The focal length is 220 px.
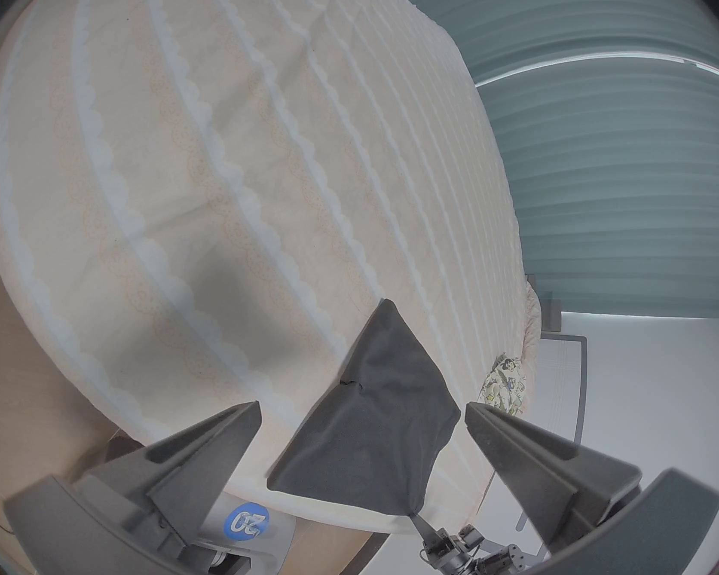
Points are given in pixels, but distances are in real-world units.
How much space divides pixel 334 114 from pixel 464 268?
0.368 meters

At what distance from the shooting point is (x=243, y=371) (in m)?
0.146

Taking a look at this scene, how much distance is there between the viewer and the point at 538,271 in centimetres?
146.4

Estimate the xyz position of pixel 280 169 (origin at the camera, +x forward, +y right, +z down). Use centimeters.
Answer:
(17.0, -6.5, -9.9)

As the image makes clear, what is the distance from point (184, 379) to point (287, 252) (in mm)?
120

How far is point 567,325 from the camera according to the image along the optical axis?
52.75 inches

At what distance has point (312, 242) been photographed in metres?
0.192

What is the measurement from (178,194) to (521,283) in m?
1.390

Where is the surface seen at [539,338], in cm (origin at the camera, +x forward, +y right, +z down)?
(118.3, 116.9, 31.7)

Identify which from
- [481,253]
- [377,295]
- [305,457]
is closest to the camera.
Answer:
[305,457]

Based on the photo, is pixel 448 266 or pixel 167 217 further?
pixel 448 266

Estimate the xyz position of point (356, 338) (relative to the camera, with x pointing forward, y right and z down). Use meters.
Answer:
(0.225, -0.004, 0.052)

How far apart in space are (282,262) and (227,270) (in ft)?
0.144

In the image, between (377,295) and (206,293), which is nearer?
(206,293)

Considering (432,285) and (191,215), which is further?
(432,285)

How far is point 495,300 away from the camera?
63.7cm

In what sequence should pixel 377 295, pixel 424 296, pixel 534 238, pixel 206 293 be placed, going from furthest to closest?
pixel 534 238 → pixel 424 296 → pixel 377 295 → pixel 206 293

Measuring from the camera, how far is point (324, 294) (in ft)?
0.656

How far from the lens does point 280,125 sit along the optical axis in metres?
0.166

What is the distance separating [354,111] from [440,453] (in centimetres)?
61.5

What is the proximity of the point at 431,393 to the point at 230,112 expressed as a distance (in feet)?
1.320

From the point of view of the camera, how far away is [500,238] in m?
0.727

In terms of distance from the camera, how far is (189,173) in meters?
0.120
